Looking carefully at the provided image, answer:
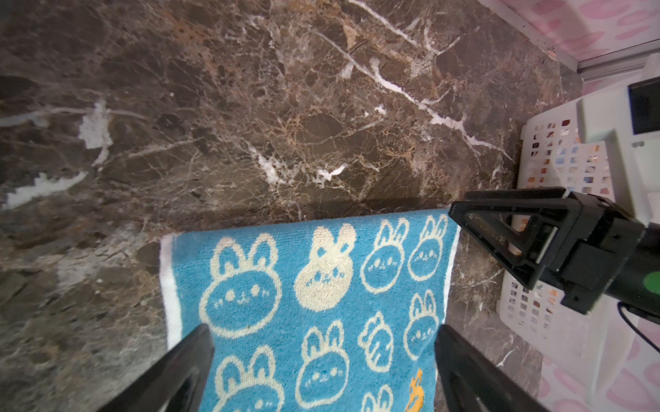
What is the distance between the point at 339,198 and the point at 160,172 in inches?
4.63

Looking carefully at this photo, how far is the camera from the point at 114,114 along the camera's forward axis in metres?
0.113

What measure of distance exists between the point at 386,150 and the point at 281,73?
0.104 meters

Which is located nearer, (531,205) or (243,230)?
(243,230)

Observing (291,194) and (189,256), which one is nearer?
(189,256)

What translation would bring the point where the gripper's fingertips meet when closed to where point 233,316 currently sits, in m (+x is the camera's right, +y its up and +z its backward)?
(-0.055, -0.015, -0.054)

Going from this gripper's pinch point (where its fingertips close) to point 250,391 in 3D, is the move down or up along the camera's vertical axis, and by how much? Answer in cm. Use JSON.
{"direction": "down", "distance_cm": 6.9}

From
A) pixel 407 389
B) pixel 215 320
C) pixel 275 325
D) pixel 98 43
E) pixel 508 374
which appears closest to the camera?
pixel 98 43

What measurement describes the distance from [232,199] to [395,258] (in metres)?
0.149

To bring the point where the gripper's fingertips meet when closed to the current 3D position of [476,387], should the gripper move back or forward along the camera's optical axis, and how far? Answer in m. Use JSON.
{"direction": "back", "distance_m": 0.025}

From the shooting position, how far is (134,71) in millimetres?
115

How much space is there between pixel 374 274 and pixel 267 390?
0.374ft

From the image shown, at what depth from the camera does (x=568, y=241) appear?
157 mm

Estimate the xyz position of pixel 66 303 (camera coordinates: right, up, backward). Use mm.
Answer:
(-123, -44, -112)

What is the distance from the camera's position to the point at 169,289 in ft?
0.426

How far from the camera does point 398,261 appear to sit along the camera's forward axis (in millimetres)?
215

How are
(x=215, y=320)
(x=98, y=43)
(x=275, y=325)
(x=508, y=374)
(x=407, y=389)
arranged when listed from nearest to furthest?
(x=98, y=43), (x=215, y=320), (x=275, y=325), (x=407, y=389), (x=508, y=374)

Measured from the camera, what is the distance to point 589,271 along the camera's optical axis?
0.502ft

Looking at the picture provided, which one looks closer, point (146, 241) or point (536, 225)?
point (146, 241)

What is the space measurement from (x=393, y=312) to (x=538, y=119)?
30.6cm

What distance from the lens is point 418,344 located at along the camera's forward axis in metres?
0.247

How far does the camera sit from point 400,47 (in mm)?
199

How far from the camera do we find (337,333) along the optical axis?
0.192 meters

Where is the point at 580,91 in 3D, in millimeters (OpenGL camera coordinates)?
(474, 195, -422)

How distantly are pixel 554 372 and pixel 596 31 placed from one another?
2.135 feet

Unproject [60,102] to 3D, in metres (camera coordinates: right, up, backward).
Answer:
(-0.117, 0.044, -0.103)

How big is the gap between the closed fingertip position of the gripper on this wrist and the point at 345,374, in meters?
0.140
